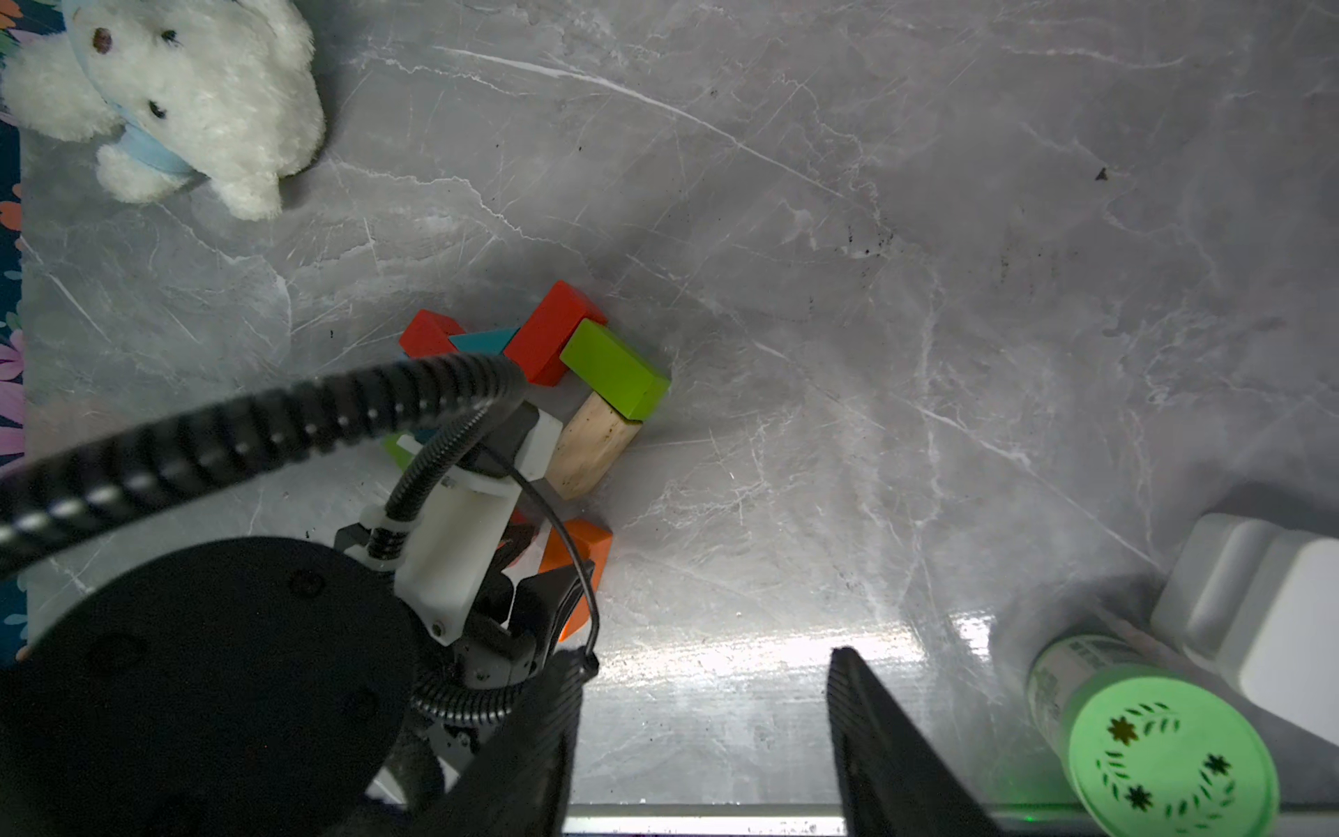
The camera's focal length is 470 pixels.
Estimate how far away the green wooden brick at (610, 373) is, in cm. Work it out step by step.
True size ≈ 3.2 cm
Edge pixels: (596, 392), (631, 349)
Size in the image = sqrt((631 - 596)^2 + (392 - 349)^2) = 55 px
Depth = focal length * true size / size in the image = 470 * 3.2 / 55 = 27.3 cm
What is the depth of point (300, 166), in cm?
37.9
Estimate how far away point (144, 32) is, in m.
0.305
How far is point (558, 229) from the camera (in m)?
0.333
